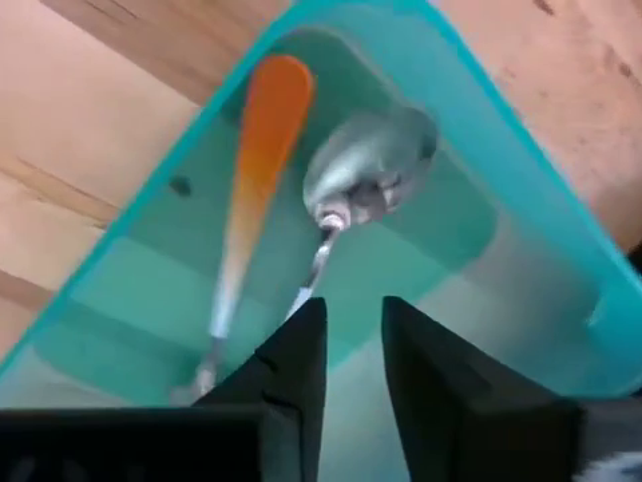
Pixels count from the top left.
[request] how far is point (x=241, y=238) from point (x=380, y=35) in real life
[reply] approximately 3.2 inches
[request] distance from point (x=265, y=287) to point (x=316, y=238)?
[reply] approximately 1.1 inches
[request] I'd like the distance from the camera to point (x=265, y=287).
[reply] approximately 6.7 inches
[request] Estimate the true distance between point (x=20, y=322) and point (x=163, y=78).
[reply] approximately 4.4 inches
